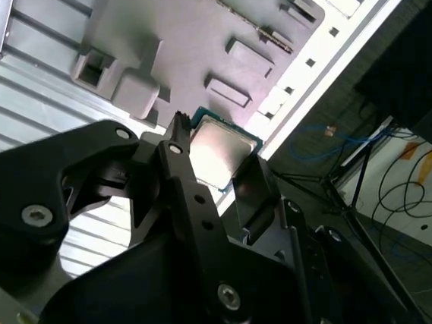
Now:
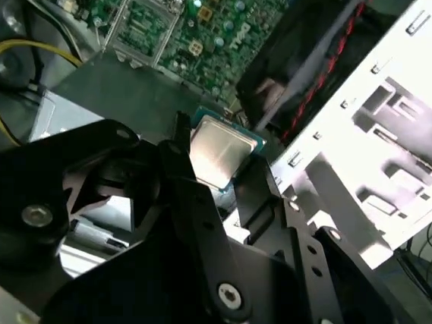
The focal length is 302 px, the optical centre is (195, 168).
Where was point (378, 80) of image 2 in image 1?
out of view
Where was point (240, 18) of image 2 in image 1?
out of view
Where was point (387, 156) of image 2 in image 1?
[223, 27]
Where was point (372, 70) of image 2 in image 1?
out of view
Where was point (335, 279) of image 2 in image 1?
on the gripper
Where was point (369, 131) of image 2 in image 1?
out of view
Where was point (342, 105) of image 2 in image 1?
out of view
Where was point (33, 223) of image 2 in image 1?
on the gripper
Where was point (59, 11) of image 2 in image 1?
out of view
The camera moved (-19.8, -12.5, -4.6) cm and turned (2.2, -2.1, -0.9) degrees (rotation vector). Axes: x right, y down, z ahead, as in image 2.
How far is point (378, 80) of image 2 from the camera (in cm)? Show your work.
Same point in image 1: out of view, so can't triangulate
Depth: about 15.5 cm
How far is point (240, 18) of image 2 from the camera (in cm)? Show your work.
Same point in image 1: out of view, so can't triangulate
Depth: about 28.1 cm
